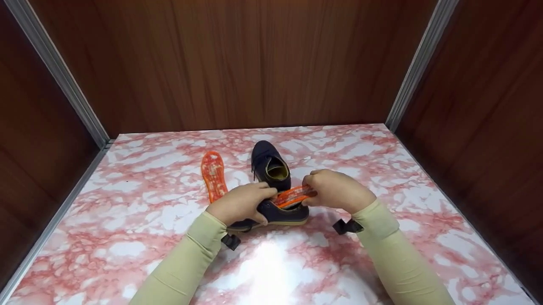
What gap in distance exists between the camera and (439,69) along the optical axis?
73.7 centimetres

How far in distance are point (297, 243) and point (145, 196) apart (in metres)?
0.46

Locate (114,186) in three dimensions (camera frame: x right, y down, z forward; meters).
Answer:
(-0.473, 0.100, 0.689)

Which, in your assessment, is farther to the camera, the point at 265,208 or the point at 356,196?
the point at 265,208

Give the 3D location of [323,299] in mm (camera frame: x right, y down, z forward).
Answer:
(120, 307, 474)

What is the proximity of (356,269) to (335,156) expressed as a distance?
1.279 ft

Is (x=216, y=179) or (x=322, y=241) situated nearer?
(x=322, y=241)

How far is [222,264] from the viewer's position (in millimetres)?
522

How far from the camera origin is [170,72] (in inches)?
29.91

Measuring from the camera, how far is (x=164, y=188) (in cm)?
68.9

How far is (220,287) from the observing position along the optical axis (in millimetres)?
488

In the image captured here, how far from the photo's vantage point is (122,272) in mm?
507

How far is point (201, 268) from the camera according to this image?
1.443 ft

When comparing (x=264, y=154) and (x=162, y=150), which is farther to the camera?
(x=162, y=150)

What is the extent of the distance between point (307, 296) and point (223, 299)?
0.587 ft

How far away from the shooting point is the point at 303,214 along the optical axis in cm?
57.4

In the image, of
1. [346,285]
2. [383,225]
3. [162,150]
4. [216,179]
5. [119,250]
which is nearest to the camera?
[383,225]

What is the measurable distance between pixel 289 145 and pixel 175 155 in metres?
0.42

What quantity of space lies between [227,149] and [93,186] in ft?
1.41

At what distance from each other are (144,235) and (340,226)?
0.48 meters

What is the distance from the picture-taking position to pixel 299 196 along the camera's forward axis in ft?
1.83

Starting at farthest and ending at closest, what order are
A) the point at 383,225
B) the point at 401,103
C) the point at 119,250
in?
the point at 401,103
the point at 119,250
the point at 383,225

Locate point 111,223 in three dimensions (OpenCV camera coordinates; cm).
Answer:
(-41.8, 18.5, 59.9)
